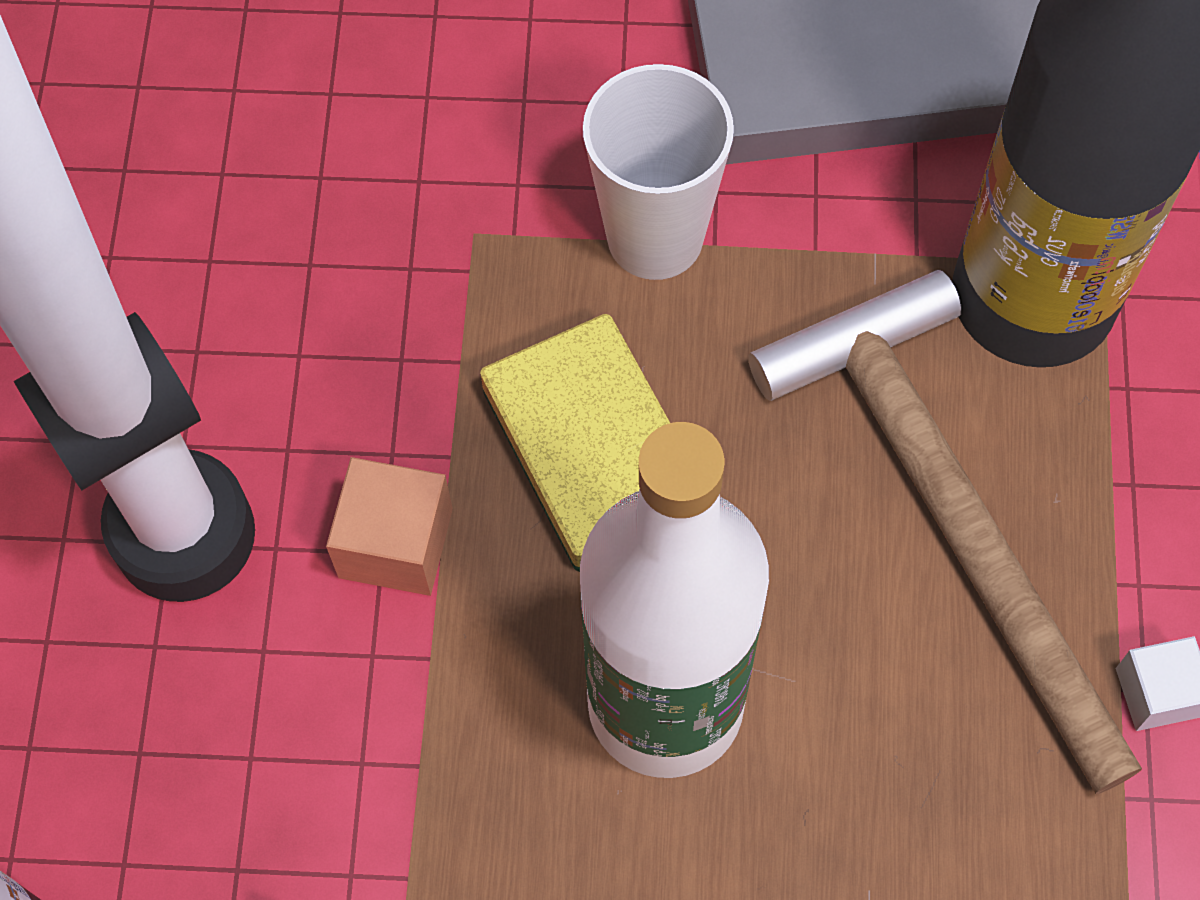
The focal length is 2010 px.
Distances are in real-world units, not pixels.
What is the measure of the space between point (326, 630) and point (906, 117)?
40.9cm

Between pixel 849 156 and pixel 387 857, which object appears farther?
pixel 849 156

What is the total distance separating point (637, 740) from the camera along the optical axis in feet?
2.993

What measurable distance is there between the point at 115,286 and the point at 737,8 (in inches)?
14.53

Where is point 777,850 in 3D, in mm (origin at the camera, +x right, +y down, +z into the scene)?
(84, 189, 951)

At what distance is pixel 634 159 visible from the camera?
105.3 cm

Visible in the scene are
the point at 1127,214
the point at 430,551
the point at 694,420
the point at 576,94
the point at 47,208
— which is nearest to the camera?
the point at 47,208

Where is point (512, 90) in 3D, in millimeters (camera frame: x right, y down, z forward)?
(-49, -200, 1120)

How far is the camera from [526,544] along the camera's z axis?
39.87 inches

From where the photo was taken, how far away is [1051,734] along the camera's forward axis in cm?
97.1

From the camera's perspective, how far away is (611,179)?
971mm

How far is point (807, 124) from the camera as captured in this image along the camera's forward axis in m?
1.074

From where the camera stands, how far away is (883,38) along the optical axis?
3.592ft

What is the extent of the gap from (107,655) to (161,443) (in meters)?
0.171

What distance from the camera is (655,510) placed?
0.714 meters

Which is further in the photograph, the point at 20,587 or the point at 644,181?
the point at 644,181

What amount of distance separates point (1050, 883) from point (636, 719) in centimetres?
22.2
